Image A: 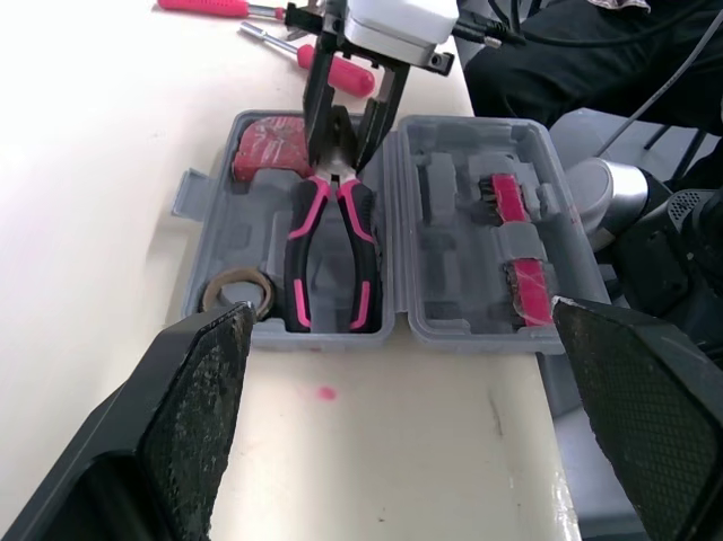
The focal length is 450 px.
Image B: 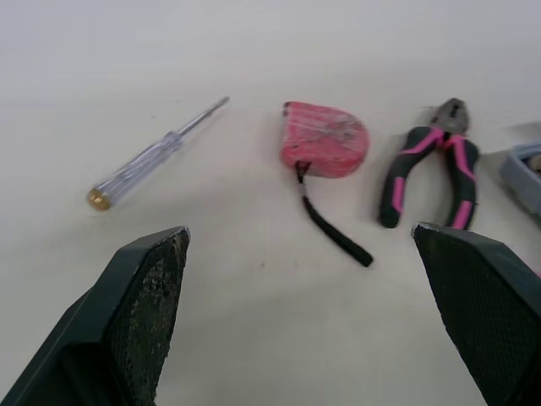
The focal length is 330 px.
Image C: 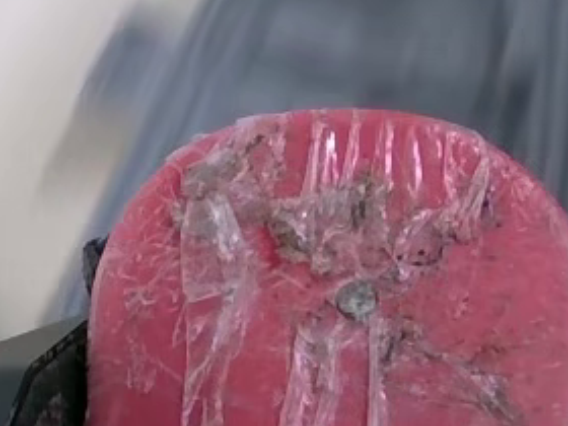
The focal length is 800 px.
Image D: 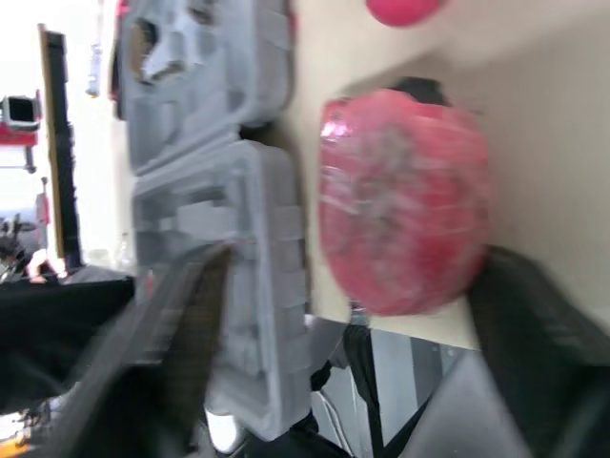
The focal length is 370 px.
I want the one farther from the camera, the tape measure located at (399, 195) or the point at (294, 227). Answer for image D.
point at (294, 227)
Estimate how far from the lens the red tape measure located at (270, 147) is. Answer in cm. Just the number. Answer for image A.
32.0
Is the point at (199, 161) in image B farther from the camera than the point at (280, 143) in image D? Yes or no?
Yes.
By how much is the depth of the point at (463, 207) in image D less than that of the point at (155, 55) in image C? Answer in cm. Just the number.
18.3
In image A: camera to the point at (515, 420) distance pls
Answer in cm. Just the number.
23.1
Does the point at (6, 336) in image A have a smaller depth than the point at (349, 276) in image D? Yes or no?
No.
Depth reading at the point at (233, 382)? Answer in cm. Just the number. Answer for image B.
11.6
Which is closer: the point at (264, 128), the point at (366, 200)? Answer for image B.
point at (366, 200)
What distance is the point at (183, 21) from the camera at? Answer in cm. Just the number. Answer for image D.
20.5
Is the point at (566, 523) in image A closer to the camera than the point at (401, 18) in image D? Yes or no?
No.
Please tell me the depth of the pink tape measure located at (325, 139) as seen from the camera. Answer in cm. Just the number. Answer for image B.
21.1
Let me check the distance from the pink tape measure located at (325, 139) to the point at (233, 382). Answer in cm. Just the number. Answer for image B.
14.8
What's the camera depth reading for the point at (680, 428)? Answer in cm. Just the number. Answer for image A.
6.2
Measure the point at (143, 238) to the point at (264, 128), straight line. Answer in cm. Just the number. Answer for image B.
16.2
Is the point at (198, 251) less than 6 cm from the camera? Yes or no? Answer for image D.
No.
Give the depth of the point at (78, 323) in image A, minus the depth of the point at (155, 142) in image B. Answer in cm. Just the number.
4.4
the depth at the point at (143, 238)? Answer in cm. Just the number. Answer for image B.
8.6
